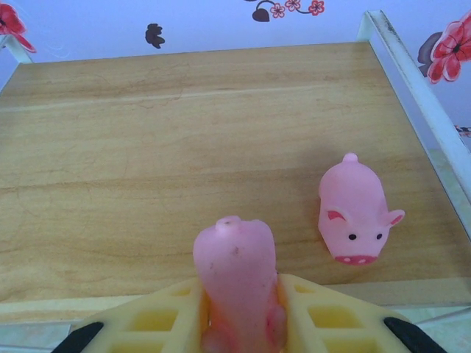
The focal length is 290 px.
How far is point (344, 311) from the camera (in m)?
0.070
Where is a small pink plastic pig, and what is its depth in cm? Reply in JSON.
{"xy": [355, 218], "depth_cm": 11.8}
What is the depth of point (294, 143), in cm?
17.7
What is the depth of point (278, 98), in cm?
20.0
